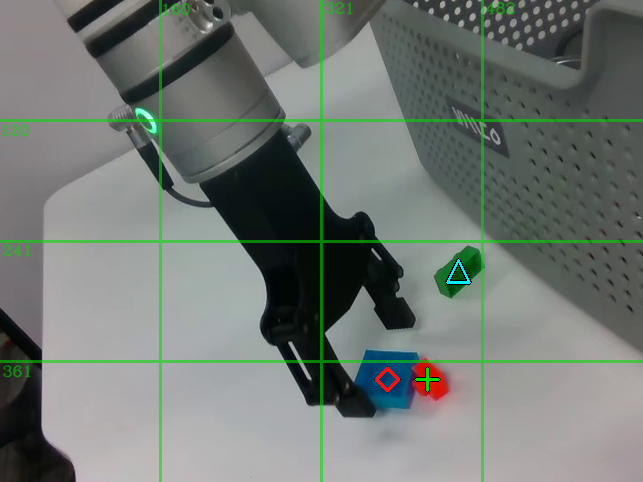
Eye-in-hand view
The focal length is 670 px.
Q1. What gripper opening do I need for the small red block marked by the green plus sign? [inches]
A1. 0.9 inches

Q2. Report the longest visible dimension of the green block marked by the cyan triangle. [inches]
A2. 1.4 inches

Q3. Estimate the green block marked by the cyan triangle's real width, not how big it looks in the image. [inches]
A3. 0.7 inches

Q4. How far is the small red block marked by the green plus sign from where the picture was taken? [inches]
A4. 14.0 inches

